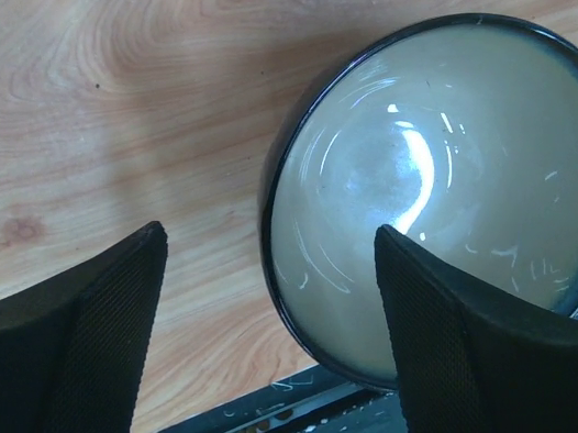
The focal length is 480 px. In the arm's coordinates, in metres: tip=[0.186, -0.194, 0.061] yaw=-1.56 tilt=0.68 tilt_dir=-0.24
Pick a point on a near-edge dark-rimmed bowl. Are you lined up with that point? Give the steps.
Near-edge dark-rimmed bowl: at (568, 51)
Where the gripper would land if it went straight down: (268, 232)
Offset right in the picture ~ 0.085 m
Offset up in the picture ~ 0.057 m
Picture right, in the arm's axes = (cos(yaw), sin(yaw)) = (cos(-1.56), sin(-1.56)) = (0.011, -1.000)
Picture up, in the arm's axes = (-sin(yaw), cos(yaw)) = (1.000, 0.011)
Move = offset right * picture right + offset up * picture up = 0.085 * (0.011, -1.000) + 0.057 * (1.000, 0.011) = (0.058, -0.084) m
Goal = tip + move = (0.186, -0.194) + (0.058, -0.084) = (0.244, -0.278) m
Distance to move = sqrt(0.058**2 + (-0.084)**2) = 0.102 m
Lined up (within 0.02 m)? 0.102 >= 0.02, so no
